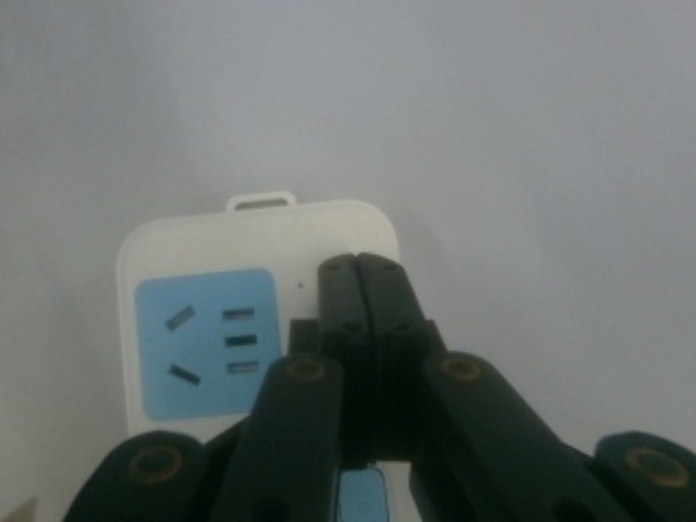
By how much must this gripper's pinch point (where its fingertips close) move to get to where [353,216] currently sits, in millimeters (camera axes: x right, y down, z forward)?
(0, -18, 7)

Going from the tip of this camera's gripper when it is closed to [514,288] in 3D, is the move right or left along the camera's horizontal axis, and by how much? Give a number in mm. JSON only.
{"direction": "right", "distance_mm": 50}

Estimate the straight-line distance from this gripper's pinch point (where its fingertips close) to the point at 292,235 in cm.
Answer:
2.0

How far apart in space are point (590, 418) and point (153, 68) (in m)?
0.175

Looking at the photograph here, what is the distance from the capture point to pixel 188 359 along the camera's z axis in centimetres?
11.3

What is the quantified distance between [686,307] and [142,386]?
16.1 centimetres

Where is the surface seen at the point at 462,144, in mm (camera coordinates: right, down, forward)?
(36, -37, 151)

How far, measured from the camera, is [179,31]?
0.147 m

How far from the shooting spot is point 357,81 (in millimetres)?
150

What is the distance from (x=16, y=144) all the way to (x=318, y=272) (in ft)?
0.357

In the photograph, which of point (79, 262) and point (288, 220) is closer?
point (288, 220)

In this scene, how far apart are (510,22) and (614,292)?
92 millimetres

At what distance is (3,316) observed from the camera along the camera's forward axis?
138 millimetres

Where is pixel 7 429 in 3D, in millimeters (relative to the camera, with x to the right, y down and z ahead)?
(-103, 51, 135)

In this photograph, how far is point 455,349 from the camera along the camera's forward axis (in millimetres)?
148

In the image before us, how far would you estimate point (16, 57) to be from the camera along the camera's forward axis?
0.143 meters

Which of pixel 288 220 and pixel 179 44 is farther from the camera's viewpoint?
pixel 179 44

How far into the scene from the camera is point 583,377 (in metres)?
0.150

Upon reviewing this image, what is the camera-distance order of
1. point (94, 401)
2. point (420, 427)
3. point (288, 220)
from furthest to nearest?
1. point (94, 401)
2. point (288, 220)
3. point (420, 427)

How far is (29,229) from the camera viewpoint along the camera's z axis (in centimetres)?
14.0

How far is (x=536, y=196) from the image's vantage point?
0.152 meters

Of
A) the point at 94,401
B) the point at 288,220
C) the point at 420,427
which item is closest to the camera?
the point at 420,427

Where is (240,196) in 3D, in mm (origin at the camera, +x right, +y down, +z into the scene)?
(-33, -19, 141)

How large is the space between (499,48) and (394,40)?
0.033 meters

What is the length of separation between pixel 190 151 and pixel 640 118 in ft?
0.469

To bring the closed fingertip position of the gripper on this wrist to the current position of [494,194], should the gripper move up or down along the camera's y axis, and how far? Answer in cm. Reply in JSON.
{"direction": "up", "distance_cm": 2.7}

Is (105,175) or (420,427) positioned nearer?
(420,427)
